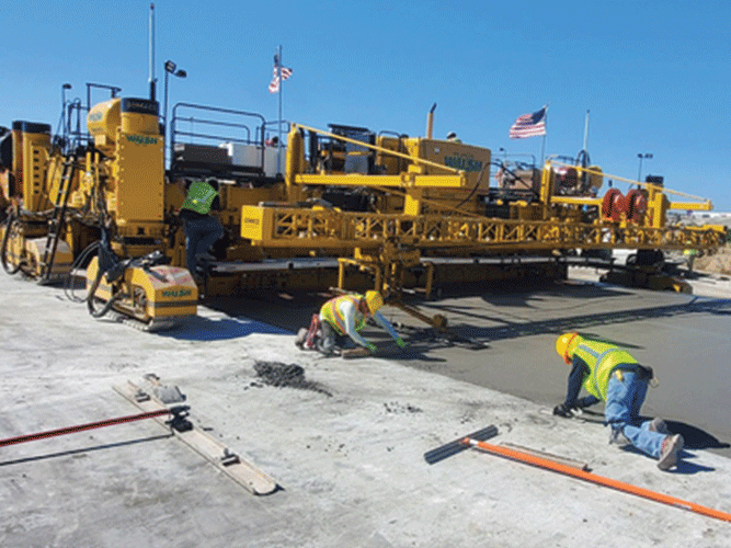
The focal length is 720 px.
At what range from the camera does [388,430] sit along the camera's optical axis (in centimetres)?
584

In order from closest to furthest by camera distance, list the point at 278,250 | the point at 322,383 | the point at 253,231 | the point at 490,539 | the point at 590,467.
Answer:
the point at 490,539
the point at 590,467
the point at 322,383
the point at 253,231
the point at 278,250

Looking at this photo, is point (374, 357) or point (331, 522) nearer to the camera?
point (331, 522)

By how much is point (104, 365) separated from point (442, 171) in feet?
25.8

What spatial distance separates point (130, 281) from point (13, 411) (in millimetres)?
3970

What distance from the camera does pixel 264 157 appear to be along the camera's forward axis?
46.4 ft

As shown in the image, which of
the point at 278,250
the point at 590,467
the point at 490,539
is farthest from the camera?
the point at 278,250

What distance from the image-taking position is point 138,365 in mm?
7888

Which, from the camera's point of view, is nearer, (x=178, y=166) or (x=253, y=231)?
(x=253, y=231)

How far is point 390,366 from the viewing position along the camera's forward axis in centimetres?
805

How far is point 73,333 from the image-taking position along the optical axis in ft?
31.0

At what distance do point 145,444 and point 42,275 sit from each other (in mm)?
8901

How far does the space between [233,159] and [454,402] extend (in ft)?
28.6

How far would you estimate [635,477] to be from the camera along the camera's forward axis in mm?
4834

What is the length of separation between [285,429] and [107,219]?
244 inches

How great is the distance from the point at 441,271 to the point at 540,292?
216 cm

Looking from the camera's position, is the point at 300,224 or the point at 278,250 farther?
the point at 278,250

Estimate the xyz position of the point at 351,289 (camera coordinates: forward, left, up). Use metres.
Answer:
(13.56, 0.24, -0.30)

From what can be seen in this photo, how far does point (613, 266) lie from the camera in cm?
1728

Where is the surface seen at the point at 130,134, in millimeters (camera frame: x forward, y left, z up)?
(10451, 3196, 1929)

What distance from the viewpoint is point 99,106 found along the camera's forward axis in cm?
1157

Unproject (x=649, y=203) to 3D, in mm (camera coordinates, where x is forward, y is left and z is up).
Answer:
(15098, -6153, 1536)

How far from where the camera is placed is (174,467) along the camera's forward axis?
5.05 m
